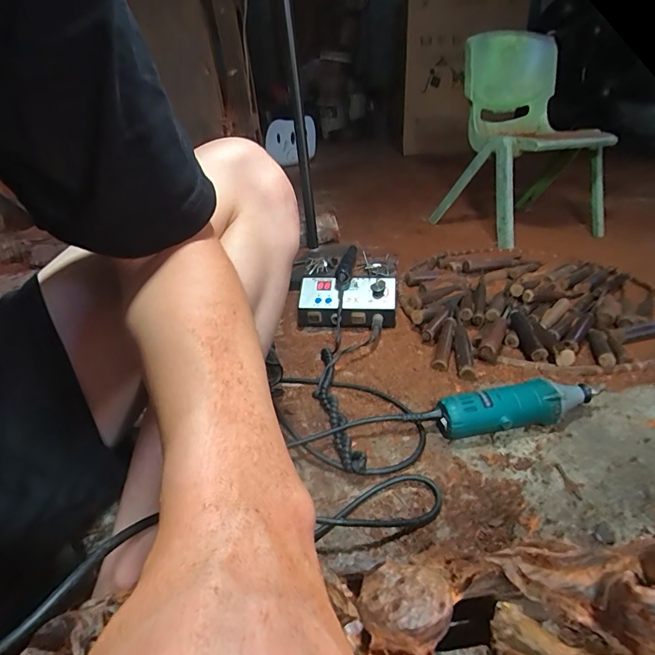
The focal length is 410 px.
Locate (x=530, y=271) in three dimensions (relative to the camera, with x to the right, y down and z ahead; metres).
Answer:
(0.447, -0.122, 0.908)

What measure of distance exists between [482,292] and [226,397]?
2.288 ft

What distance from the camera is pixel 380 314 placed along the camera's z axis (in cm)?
73.7

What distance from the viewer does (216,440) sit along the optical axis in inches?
6.22

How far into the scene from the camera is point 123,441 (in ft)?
1.21

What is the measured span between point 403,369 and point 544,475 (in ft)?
0.80

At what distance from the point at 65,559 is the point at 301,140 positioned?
2.703 ft

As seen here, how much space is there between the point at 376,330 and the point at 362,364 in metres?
0.08

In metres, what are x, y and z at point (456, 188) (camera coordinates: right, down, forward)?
(0.368, -0.394, 1.171)

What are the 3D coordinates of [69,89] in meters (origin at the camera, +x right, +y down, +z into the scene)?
(-0.124, -0.115, 0.199)

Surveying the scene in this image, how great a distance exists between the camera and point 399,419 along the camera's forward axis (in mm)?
546

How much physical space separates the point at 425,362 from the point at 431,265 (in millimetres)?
406

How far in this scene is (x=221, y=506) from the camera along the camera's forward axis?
13.4 centimetres

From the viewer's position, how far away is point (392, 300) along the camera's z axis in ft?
2.42

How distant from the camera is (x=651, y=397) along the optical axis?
0.55 meters

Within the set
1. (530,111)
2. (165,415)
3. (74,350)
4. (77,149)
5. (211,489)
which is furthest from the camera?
(530,111)

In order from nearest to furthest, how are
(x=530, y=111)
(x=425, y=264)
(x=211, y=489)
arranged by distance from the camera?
(x=211, y=489) < (x=425, y=264) < (x=530, y=111)

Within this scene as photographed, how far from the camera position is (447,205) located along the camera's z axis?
1244 millimetres

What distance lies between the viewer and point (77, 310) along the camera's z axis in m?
0.32

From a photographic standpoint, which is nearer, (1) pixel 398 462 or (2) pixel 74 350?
(2) pixel 74 350

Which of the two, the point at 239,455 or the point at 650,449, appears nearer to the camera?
the point at 239,455

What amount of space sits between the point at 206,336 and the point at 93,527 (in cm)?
37.1

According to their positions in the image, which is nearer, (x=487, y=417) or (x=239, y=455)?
(x=239, y=455)
